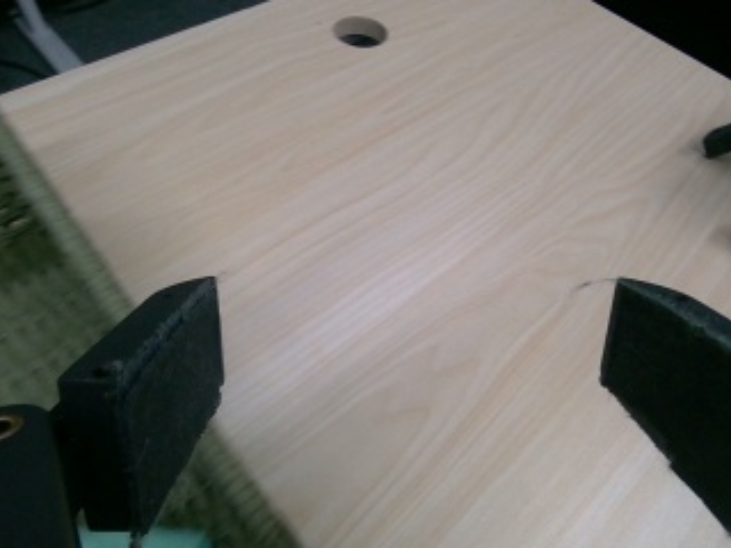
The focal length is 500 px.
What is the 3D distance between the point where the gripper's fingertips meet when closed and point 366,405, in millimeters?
161

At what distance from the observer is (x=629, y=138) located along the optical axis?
0.40m

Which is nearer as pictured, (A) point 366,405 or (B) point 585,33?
(A) point 366,405

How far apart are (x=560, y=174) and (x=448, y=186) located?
0.09m

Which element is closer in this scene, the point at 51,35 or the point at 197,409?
the point at 197,409

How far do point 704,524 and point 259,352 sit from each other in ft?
0.80

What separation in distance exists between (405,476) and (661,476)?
5.36 inches

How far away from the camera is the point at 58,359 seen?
0.25m

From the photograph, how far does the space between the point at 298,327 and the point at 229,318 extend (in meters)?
0.04

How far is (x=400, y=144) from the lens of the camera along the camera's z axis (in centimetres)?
37.1

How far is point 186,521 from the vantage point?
22.0cm

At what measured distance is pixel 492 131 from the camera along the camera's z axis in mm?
390

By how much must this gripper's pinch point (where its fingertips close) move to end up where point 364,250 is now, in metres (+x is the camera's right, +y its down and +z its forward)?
(-0.011, -0.023, 0.201)

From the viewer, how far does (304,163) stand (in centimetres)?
35.1

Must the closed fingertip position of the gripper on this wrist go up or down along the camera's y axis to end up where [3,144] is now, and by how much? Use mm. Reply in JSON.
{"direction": "up", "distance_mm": 54}

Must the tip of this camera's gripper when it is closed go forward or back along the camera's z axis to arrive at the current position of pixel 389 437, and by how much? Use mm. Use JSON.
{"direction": "forward", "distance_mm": 141}

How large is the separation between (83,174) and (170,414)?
308mm

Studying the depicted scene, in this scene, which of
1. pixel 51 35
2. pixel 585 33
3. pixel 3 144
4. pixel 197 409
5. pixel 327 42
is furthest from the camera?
pixel 51 35

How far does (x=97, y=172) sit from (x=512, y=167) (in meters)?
0.29

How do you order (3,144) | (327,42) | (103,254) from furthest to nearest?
(327,42)
(103,254)
(3,144)

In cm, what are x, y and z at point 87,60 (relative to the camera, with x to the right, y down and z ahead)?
(-78.5, -60.5, 140.1)

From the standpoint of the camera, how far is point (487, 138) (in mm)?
385

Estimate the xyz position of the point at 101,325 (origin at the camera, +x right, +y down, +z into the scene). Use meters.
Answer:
(-0.140, 0.027, 0.264)

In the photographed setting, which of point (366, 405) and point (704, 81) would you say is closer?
point (366, 405)

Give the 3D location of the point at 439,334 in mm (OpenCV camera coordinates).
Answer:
(43, 35, 288)

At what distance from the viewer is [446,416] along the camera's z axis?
10.34 inches

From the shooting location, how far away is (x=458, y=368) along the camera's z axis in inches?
10.93
